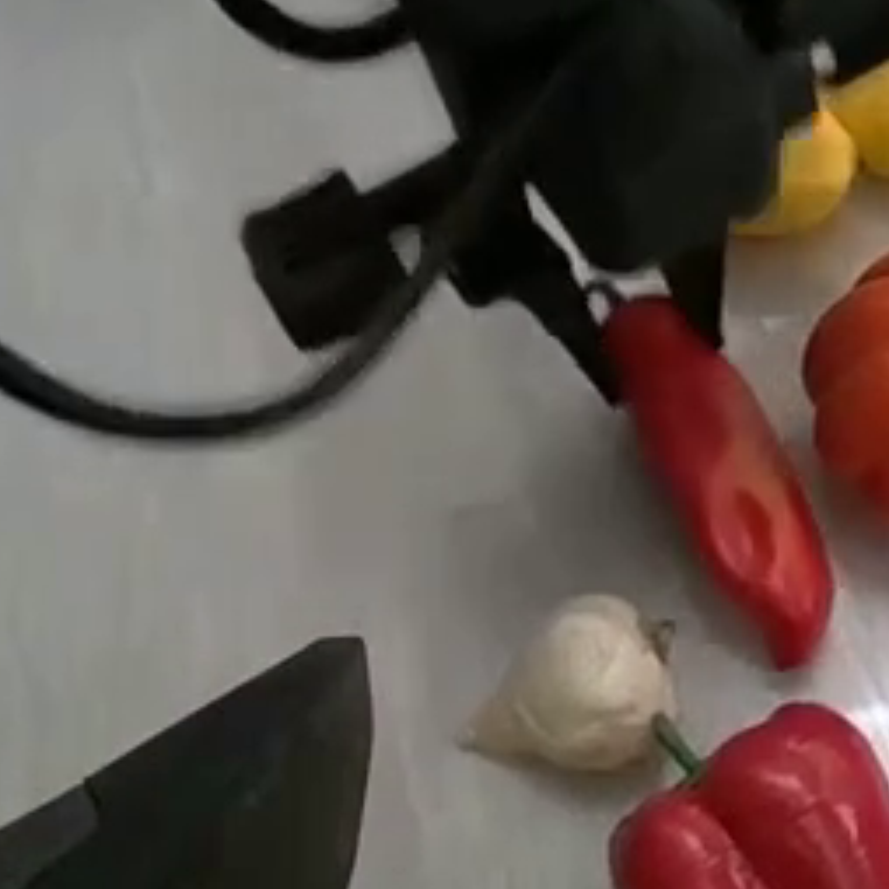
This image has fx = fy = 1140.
With the gripper opened to 2 centimeters, will the long red pepper at pixel (x=722, y=491) fit between the fingers?
Answer: No
What is the real-world size of the long red pepper at pixel (x=722, y=491) at its longest, in cm?
Answer: Around 11 centimeters
If I'm looking through this camera, how far away is the long red pepper at pixel (x=722, y=491), in cm?
Answer: Around 32 centimeters
